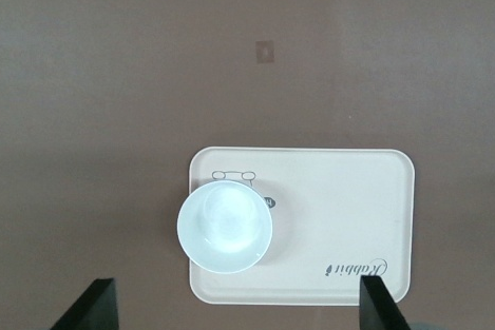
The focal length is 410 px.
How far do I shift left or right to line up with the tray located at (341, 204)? Right: 11.3 cm
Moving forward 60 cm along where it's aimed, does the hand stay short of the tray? Nope
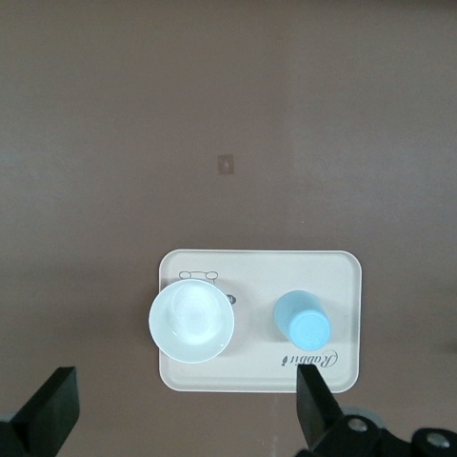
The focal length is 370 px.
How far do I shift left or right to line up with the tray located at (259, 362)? Right: 8.2 cm
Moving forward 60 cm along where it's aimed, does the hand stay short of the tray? Nope
